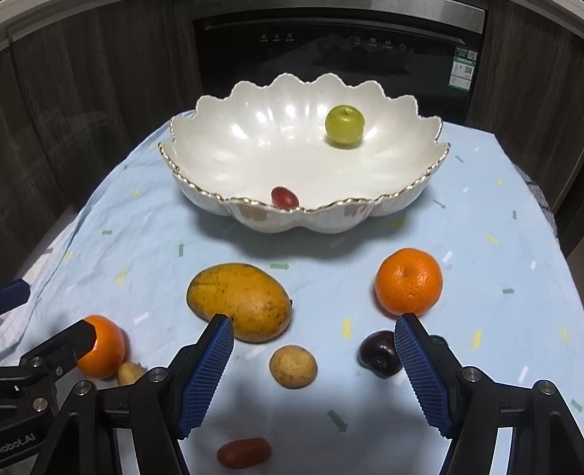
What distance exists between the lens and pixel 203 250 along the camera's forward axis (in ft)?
0.768

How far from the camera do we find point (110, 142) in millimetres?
434

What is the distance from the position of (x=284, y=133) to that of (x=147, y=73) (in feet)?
1.233

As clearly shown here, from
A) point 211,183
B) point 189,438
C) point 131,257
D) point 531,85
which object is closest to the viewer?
point 189,438

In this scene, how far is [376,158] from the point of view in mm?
304

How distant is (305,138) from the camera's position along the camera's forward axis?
34.2 cm

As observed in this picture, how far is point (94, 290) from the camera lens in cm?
20.6

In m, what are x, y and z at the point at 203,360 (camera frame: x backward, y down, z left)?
(-0.084, 0.040, 0.030)

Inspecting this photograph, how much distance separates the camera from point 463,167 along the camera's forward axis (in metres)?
0.301

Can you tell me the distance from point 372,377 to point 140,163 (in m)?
0.359

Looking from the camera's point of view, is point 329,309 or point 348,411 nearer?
point 348,411

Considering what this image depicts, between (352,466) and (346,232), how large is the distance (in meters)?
0.181

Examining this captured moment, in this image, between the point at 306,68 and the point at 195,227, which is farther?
the point at 306,68

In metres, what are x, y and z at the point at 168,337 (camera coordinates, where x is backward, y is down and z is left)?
(-0.180, 0.070, 0.090)

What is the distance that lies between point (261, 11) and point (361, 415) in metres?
0.621

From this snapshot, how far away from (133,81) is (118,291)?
17.84 inches

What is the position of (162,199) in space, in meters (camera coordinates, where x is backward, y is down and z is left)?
(-0.283, -0.041, 0.141)

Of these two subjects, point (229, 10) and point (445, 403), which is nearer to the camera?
point (445, 403)

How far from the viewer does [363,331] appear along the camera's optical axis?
0.177m

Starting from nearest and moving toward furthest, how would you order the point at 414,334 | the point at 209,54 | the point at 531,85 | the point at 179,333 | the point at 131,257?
the point at 414,334
the point at 179,333
the point at 131,257
the point at 531,85
the point at 209,54

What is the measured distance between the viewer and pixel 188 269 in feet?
0.724

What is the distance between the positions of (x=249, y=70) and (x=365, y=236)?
48.7 centimetres

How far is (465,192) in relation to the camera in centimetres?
26.7
